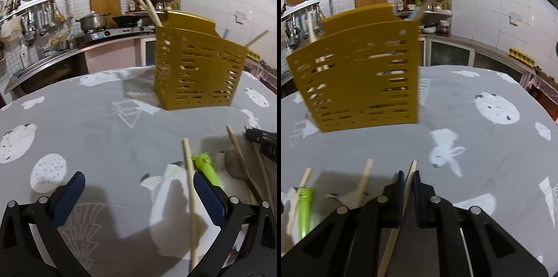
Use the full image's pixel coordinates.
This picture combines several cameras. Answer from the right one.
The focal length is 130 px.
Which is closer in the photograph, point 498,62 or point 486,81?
point 486,81

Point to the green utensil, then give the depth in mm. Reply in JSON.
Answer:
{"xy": [305, 204], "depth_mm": 85}

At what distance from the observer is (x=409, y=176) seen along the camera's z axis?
0.409 ft

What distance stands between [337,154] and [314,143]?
0.179 feet

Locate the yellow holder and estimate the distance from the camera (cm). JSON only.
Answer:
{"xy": [360, 80], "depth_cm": 11.9}

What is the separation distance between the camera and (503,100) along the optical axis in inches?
9.16

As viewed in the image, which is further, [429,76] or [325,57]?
[429,76]

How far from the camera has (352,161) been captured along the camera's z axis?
5.27 inches

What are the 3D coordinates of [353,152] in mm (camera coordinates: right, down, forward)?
(-78, 17, 141)

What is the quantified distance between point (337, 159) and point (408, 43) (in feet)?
0.488

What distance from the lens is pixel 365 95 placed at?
0.438 ft

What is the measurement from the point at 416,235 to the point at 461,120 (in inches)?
6.10

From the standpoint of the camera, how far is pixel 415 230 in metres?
0.094

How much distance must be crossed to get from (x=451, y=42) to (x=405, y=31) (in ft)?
3.975

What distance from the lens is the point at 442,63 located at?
121.9 cm

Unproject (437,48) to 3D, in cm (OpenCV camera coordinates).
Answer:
(21.0, -92.4, 111.4)

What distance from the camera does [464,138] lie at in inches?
6.35

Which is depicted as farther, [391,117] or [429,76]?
[429,76]

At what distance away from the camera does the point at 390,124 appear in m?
0.172
